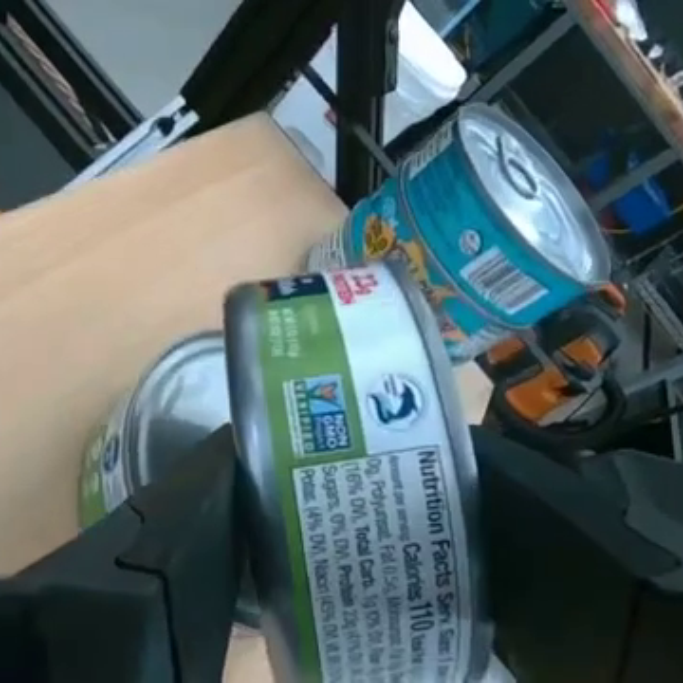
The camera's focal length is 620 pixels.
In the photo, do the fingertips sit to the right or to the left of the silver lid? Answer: Right.
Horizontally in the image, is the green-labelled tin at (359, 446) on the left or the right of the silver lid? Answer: Right.
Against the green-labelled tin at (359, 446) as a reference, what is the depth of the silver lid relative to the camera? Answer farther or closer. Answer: Farther.
